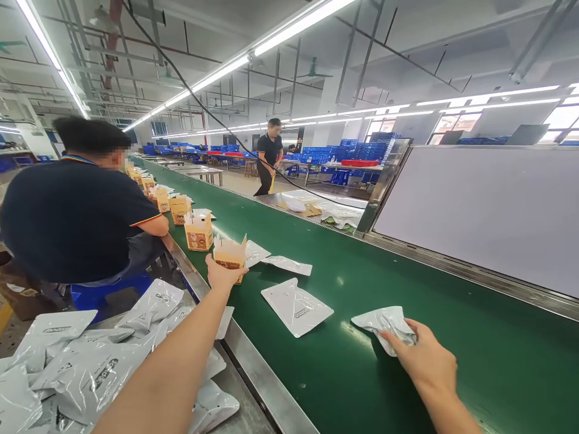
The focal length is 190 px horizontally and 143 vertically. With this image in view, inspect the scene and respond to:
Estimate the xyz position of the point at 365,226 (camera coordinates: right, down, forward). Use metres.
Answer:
(0.306, 0.055, 0.887)

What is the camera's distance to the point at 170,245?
27.89 inches

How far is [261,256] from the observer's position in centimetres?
57.9

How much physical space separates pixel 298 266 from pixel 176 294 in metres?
0.339

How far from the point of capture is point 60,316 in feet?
0.989

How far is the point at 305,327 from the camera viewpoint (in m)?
0.396

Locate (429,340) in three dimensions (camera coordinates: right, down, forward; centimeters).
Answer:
(22.4, 27.0, 36.3)

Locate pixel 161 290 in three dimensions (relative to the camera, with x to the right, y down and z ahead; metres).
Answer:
(-0.299, 0.231, 0.393)

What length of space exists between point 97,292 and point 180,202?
661mm

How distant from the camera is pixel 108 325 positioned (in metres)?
0.324

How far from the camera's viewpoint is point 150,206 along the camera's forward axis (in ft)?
2.158

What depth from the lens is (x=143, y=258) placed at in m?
0.793

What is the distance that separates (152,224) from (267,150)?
2.386 meters

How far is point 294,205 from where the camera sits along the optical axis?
1.182m

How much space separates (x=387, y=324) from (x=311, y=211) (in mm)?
781

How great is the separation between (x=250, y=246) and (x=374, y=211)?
1.719ft

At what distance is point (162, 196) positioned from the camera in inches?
35.89
